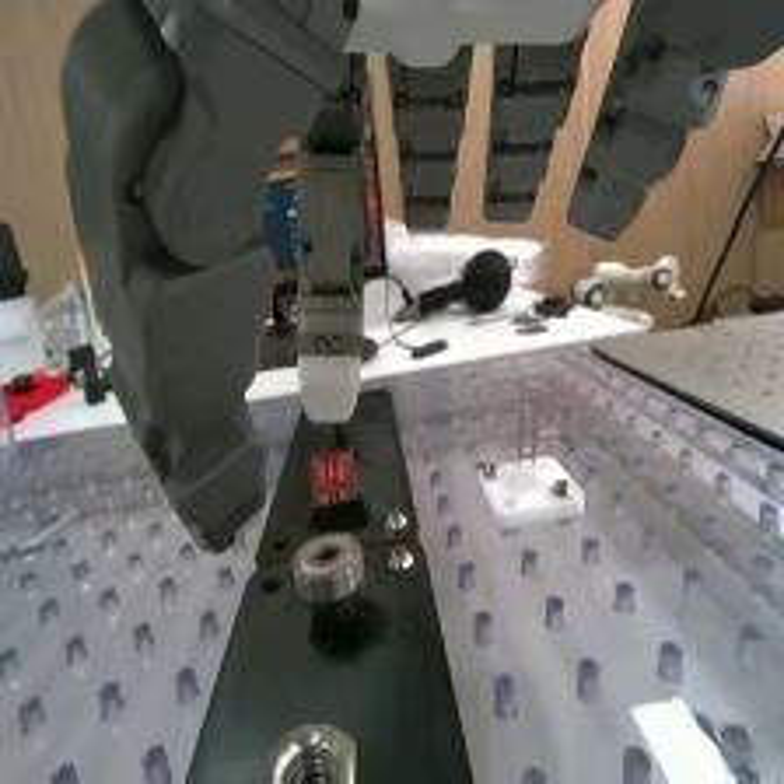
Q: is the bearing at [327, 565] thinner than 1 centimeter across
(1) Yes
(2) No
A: 2
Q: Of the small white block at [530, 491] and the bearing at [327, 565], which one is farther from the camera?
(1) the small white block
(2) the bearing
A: 1
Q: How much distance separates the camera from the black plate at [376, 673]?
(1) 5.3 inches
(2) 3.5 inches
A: 1
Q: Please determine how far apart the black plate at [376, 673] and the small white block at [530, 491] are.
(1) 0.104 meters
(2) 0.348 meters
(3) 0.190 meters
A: 1
